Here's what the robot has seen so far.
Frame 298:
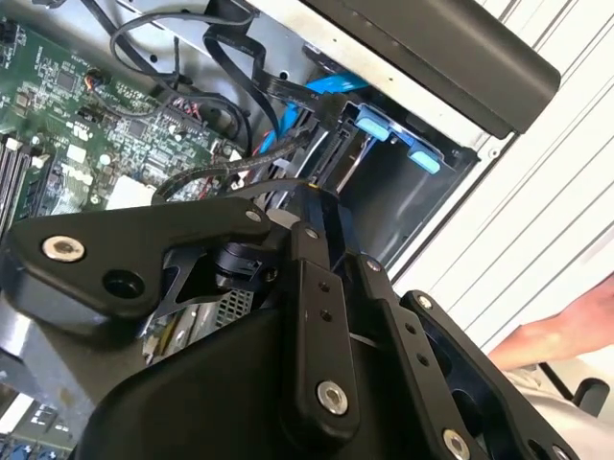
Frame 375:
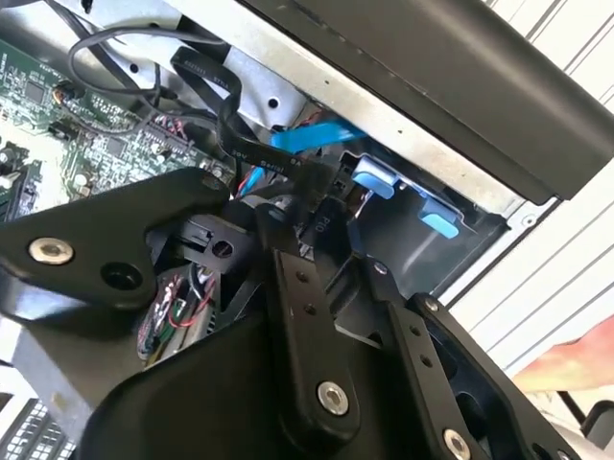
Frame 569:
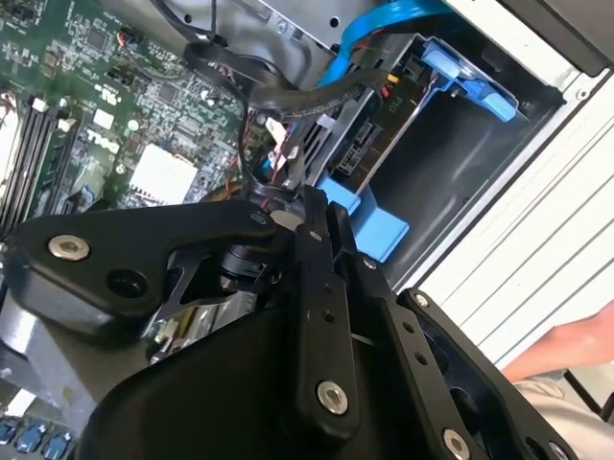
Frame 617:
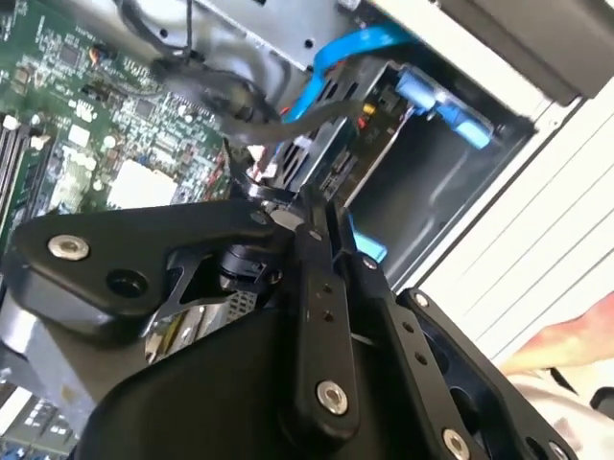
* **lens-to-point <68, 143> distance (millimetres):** 302
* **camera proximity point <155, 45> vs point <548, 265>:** point <155, 45>
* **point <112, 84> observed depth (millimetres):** 283
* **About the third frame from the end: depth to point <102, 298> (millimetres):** 64
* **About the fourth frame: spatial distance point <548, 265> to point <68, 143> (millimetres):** 464
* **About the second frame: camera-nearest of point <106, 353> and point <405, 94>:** point <106, 353>
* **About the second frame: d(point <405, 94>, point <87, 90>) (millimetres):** 239
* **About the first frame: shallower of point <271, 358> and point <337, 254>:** point <271, 358>
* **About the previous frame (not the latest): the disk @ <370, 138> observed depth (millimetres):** 182
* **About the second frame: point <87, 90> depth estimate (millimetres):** 262
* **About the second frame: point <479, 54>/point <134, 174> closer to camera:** point <479, 54>
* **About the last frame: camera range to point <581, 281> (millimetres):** 407
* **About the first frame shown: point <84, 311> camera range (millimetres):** 63
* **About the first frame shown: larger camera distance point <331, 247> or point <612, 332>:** point <612, 332>
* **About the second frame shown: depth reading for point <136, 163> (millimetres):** 287
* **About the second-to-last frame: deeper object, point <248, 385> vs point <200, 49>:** point <200, 49>
